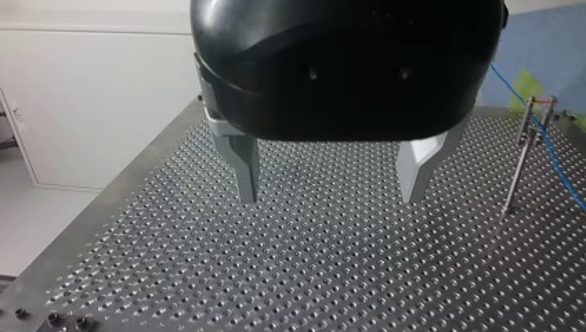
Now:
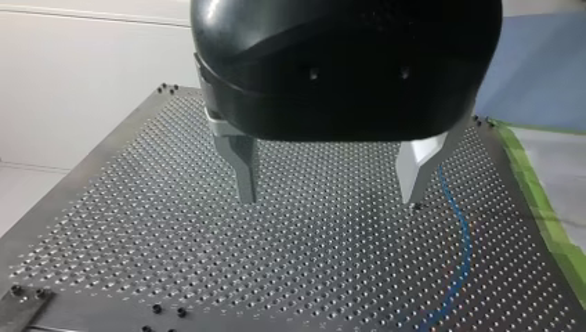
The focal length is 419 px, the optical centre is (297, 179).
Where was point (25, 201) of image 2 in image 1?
[63, 221]
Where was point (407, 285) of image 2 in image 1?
[520, 306]
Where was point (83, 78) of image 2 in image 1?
[119, 94]
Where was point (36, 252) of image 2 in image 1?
[76, 273]
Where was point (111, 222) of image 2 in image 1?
[158, 237]
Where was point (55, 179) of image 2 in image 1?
[92, 198]
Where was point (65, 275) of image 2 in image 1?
[109, 301]
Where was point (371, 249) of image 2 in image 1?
[465, 263]
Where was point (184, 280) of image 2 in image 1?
[247, 303]
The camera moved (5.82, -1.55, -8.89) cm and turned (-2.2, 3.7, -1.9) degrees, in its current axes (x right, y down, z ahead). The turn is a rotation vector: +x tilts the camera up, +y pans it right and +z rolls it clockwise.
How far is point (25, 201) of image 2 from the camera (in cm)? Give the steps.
Same point in image 1: (63, 221)
Lens distortion: small
Corrected for the turn = (63, 221) rotated by (2.2, -3.7, 1.9) degrees = (26, 198)
Disparity in y = 198 − 201 = -3 px, too small to triangulate
Depth by eye ≈ 171.6 cm
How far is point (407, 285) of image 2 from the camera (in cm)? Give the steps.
Same point in image 1: (520, 306)
Lens distortion: small
Corrected for the turn = (520, 306) rotated by (2.2, -3.7, 1.9) degrees = (480, 292)
Disparity in x = 480 − 407 = 73 px
Pixels from centre = 480 − 297 = 183 px
Depth = (focal length × move right − pixels from centre × move ahead) ÷ disparity = (419 × 5.82 − 183 × (-8.89)) ÷ 73 = (2438.58 − (-1626.87)) ÷ 73 = 4065.45 ÷ 73 = 55.7 cm
